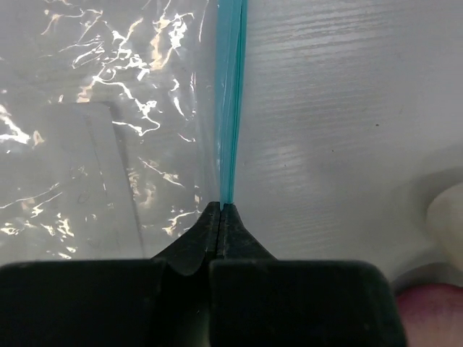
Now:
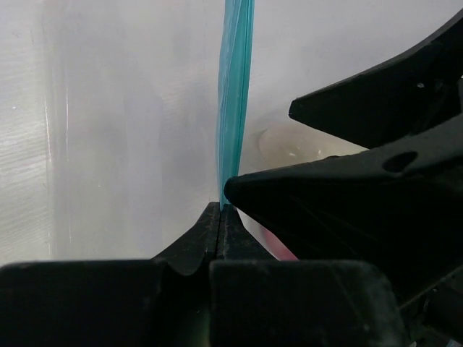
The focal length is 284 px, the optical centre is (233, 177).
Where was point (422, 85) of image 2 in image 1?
moved
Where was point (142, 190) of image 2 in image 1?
hidden
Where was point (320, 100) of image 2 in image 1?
moved
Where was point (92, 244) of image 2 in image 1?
hidden
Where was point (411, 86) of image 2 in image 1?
moved
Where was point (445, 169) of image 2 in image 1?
moved
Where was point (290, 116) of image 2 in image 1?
moved
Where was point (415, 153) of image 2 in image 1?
moved
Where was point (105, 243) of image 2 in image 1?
hidden
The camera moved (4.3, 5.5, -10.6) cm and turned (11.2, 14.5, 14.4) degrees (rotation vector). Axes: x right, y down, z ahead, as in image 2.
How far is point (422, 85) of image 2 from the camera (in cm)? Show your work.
In image 1: it moved, so can't triangulate
Depth: about 14.7 cm
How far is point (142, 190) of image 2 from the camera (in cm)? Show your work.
In image 1: hidden, so can't triangulate
Depth: about 25.3 cm
